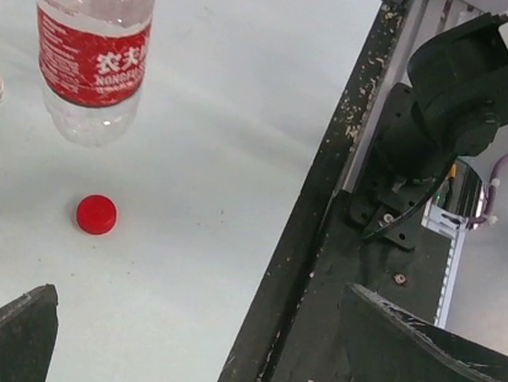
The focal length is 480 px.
The forward offset of the red cap at column 95, row 214 from the gripper's fingertips along the gripper's axis is 180 mm.
In this image, the red-and-white label at column 90, row 69 sits on the gripper's left.
The lateral move that lines the hand up with the red cap at column 95, row 214 is 85 mm to the left.
